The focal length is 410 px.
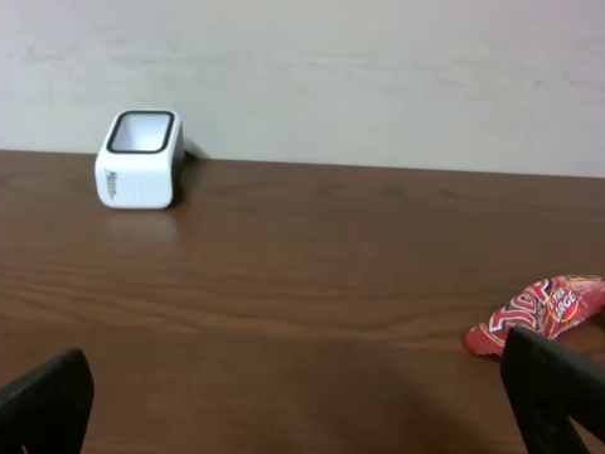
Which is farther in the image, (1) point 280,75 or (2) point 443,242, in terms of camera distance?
(1) point 280,75

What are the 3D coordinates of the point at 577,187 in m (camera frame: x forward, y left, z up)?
(0.583, -0.382, 0.055)

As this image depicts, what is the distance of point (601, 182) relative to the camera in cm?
59.8

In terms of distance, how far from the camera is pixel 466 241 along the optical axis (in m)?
0.451

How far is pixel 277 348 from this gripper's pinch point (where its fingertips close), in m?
0.225

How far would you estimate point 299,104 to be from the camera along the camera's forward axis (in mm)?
574

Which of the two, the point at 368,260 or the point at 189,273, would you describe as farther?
the point at 368,260

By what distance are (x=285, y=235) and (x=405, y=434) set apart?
0.241 meters

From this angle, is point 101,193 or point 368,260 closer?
point 368,260

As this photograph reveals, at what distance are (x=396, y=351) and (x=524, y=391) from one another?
0.235 metres

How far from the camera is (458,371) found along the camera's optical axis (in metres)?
0.301

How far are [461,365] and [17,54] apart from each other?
67.3 cm

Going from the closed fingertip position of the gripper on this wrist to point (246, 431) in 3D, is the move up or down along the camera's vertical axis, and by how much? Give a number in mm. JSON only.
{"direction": "down", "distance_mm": 93}

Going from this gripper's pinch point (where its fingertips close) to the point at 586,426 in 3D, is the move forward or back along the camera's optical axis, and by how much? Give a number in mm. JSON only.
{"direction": "back", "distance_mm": 23}

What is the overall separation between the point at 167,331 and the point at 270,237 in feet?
0.521

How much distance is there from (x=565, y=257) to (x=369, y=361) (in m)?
0.264

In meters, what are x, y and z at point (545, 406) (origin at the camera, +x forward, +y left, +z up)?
(0.084, -0.048, -0.036)

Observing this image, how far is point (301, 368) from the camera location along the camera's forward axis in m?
0.296

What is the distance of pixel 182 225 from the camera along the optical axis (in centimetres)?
45.8

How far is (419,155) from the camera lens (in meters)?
0.603

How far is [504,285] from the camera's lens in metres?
0.389

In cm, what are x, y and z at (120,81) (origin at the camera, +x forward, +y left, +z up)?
(56.7, 26.0, 20.7)

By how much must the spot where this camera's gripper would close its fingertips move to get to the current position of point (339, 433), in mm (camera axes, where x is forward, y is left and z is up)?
(162, -28, -94)

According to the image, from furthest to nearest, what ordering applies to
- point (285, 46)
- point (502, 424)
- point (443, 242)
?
point (285, 46) → point (443, 242) → point (502, 424)

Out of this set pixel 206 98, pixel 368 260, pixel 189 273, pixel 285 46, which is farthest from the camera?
pixel 206 98

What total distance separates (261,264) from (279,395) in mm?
149

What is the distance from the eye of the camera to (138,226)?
0.451m
